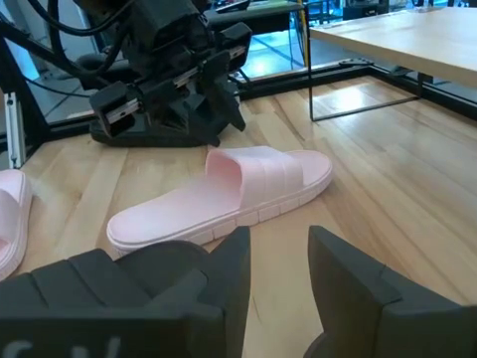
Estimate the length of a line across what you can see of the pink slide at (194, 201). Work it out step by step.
Actual span ≈ 25.3 cm
Endpoints: (107, 234), (321, 154)
Span in pixels = √((321 − 107)² + (234 − 154)²) = 228 px
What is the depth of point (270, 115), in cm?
60.5
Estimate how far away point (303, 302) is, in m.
0.248
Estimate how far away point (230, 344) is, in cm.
6.0
